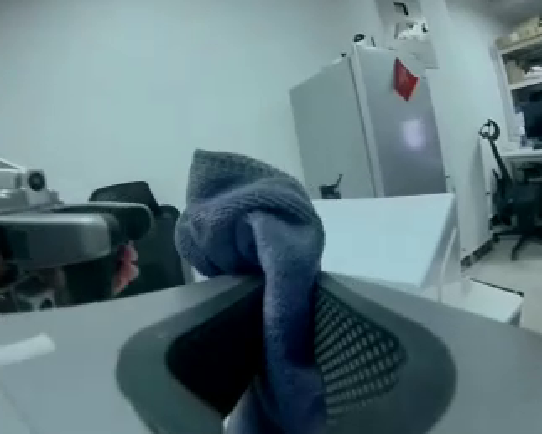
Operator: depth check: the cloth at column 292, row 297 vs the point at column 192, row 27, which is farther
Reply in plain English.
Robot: Between the cloth at column 292, row 297 and the point at column 192, row 27, the more distant from the lens is the point at column 192, row 27.
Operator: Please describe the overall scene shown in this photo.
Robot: The photo shows an indoor room, apparently an office or laboratory, viewed from close to a gripper holding a piece of fabric. A tall, light-coloured unit stands against a pale wall, and part of another device with a hand beside it is visible on the left. Shelves and a workspace can be seen in the background on the right.
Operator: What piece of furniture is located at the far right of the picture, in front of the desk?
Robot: A black office chair
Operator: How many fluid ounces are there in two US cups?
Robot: 16 US fluid ounces
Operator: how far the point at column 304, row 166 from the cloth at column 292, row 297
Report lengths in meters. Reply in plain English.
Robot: The distance of the point at column 304, row 166 from the cloth at column 292, row 297 is about 1.296 metres.
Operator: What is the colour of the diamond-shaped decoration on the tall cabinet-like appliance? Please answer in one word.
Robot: Red
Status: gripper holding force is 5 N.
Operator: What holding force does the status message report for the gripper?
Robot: The reported holding force is 5 N.
